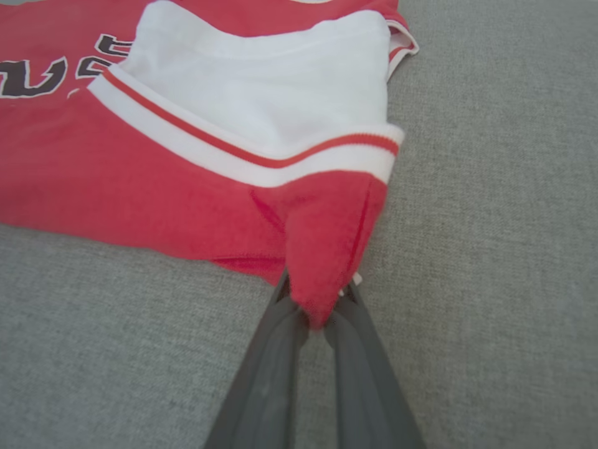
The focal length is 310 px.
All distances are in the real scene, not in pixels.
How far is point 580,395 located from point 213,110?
0.560 ft

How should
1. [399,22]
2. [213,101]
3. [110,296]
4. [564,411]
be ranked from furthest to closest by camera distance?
[399,22], [213,101], [110,296], [564,411]

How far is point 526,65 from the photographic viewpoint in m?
0.152

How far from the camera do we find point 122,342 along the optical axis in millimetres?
108

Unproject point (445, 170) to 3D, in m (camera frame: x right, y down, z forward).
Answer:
(0.060, -0.022, 0.121)

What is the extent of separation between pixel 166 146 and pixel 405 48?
5.35 inches

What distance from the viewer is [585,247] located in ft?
0.322

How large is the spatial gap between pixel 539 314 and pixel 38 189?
7.79 inches

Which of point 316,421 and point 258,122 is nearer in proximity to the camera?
point 316,421

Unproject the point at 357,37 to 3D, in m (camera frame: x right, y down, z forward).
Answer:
(0.030, -0.095, 0.151)

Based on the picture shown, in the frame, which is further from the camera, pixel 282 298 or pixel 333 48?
pixel 333 48

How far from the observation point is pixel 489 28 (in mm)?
178

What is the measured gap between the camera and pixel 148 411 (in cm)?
9.8

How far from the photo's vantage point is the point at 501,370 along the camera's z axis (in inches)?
3.43

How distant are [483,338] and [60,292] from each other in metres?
0.151

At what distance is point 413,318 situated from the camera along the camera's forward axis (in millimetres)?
97

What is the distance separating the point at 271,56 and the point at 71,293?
13.8cm

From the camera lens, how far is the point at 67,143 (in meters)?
0.147

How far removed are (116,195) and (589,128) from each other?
0.679 feet

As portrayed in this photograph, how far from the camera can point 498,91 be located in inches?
5.58

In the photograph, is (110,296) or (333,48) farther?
(333,48)

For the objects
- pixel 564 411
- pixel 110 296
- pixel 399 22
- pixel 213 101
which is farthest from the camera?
pixel 399 22

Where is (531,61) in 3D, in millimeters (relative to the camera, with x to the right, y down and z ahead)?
(127, -90, 153)
